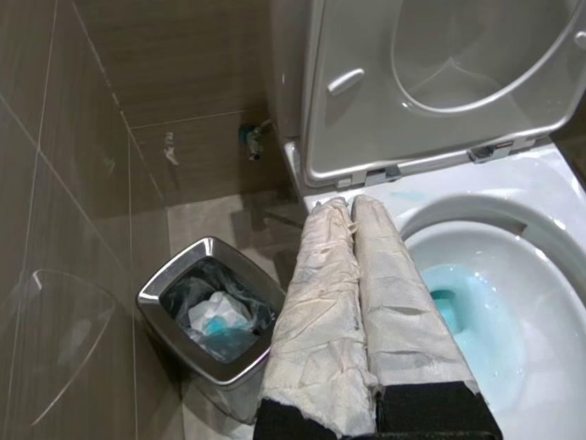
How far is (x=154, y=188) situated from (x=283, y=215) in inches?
12.69

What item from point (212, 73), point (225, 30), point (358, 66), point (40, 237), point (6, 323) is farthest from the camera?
point (212, 73)

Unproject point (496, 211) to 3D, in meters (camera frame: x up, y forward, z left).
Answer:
(0.011, 0.675, -0.308)

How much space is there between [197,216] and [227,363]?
1.928 ft

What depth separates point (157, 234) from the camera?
1.013 m

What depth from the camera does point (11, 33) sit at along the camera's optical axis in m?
0.471

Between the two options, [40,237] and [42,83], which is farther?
[42,83]

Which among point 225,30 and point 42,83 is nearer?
point 42,83

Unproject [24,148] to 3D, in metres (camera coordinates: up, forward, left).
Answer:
(0.071, 0.455, 0.266)

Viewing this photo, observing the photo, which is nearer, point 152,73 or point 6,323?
point 6,323

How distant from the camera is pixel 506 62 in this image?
552 mm

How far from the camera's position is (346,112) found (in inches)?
21.54

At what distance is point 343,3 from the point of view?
443 millimetres

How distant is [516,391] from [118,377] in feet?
1.832

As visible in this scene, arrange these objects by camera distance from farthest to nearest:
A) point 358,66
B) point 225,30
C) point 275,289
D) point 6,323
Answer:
point 225,30 > point 275,289 > point 358,66 > point 6,323

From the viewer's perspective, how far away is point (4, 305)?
36.2 centimetres

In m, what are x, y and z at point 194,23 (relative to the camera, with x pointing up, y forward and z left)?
(0.332, 0.781, 0.167)

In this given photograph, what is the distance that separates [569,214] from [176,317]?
641mm

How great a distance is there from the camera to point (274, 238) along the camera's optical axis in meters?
1.120

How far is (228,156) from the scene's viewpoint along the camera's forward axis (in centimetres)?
107.3

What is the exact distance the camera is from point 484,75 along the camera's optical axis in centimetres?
56.2

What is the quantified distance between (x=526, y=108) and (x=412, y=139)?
0.560 feet

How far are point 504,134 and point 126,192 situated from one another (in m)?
0.643
